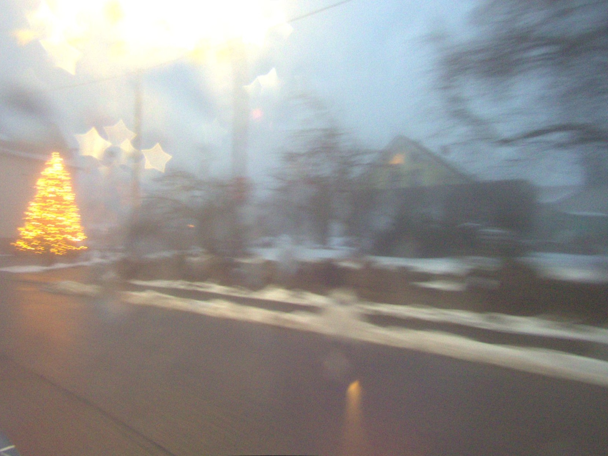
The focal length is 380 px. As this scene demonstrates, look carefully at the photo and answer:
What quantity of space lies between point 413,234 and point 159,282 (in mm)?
8391

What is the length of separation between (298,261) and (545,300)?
452 centimetres

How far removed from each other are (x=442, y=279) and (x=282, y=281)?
3.38m

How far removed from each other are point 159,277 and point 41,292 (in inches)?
118

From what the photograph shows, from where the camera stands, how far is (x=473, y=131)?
10.1 m

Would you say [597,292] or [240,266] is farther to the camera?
[240,266]

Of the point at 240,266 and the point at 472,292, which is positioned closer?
the point at 472,292

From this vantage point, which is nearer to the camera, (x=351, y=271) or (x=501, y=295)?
(x=501, y=295)

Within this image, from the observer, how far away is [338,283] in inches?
318

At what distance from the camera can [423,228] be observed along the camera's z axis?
12.9 meters

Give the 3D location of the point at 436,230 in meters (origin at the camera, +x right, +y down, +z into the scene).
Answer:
(4.42, 0.09, 13.13)

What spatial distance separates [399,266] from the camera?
7.14 metres

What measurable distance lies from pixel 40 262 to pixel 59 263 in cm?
264

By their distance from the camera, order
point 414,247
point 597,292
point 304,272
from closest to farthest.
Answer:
point 597,292 < point 304,272 < point 414,247

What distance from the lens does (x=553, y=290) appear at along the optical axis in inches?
230

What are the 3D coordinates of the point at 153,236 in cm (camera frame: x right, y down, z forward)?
(-526, 28, 1287)

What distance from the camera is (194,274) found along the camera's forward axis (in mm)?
10433

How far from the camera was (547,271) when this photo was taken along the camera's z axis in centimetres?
590

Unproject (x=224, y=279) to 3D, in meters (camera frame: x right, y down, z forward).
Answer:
(-2.04, 1.28, 9.62)

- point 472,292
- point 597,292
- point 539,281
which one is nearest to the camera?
point 597,292

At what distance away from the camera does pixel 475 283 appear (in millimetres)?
6418

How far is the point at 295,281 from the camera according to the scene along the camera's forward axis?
8368mm

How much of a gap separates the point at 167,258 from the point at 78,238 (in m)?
9.91
